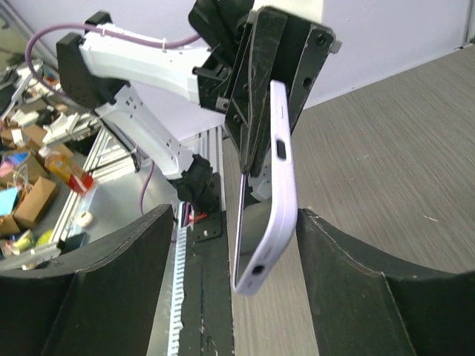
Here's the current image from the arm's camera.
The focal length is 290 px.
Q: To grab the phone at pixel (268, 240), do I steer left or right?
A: right
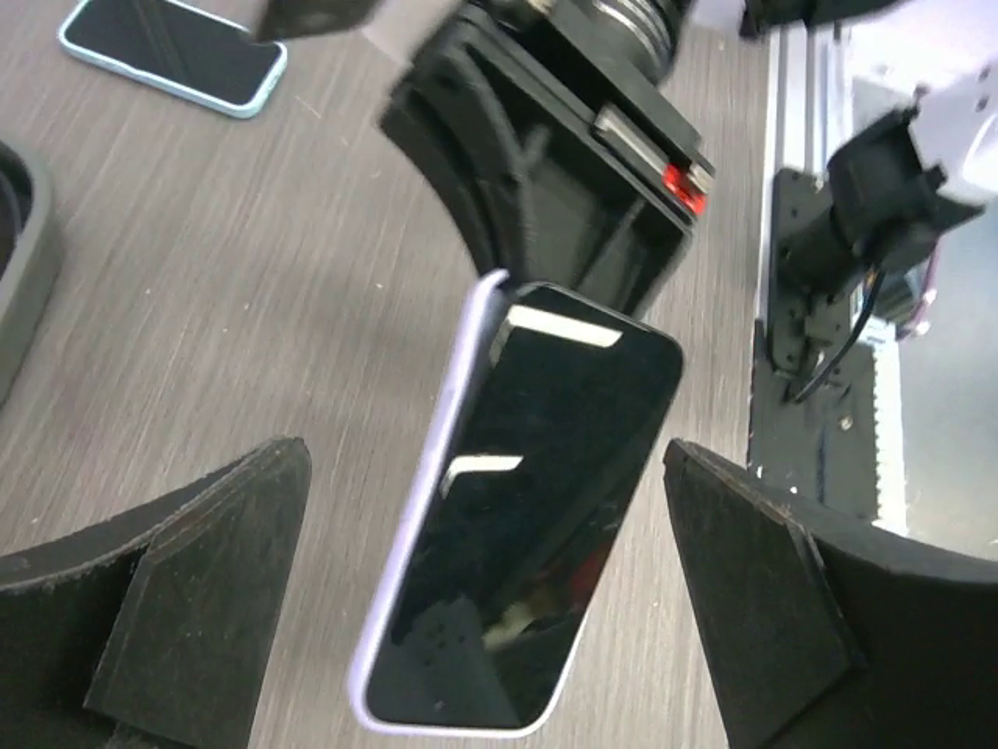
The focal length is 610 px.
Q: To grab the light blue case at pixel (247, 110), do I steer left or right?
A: left
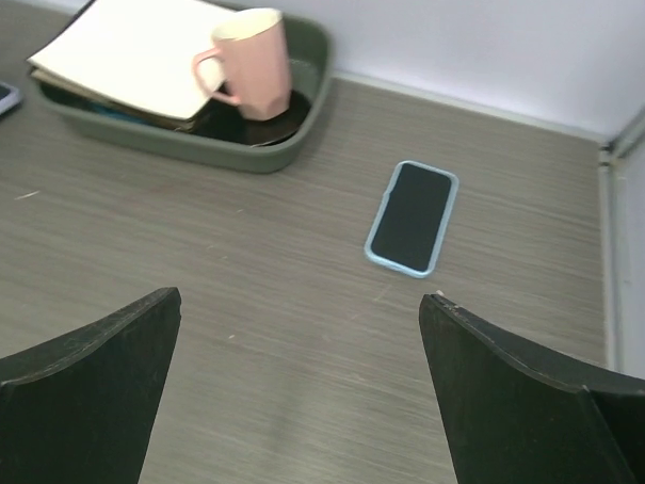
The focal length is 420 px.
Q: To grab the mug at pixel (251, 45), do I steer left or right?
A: left
